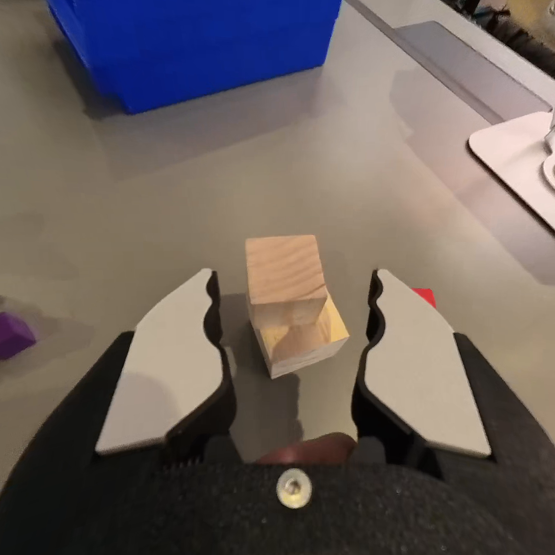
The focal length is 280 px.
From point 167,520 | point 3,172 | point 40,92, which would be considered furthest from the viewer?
point 40,92

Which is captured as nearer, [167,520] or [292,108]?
[167,520]

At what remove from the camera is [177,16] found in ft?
0.917

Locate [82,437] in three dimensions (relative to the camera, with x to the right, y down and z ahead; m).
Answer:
(-0.041, 0.034, 0.062)

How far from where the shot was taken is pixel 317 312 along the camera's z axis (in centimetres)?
15.5

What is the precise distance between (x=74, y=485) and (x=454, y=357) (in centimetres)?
9.2

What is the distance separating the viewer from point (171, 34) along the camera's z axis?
289 millimetres

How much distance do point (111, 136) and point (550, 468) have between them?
0.393 m

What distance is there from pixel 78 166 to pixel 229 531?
34.3 centimetres

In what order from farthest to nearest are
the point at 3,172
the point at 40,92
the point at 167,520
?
the point at 40,92, the point at 3,172, the point at 167,520

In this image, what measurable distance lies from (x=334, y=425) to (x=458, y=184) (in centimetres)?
28.5

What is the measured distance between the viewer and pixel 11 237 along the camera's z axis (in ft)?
0.836

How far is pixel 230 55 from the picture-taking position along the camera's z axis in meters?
0.332

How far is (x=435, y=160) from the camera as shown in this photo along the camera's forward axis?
0.323m

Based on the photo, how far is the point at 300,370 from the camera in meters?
0.207

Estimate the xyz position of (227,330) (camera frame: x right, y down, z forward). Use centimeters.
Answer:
(-3.6, 4.2, 22.1)

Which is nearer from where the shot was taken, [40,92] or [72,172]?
[72,172]

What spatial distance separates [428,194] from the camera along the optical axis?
298 mm

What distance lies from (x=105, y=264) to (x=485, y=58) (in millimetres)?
606

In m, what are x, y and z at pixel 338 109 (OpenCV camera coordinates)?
(0.079, -0.206, 0.360)

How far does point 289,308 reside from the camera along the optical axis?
0.481 feet

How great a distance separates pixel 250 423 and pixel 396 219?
0.228 metres
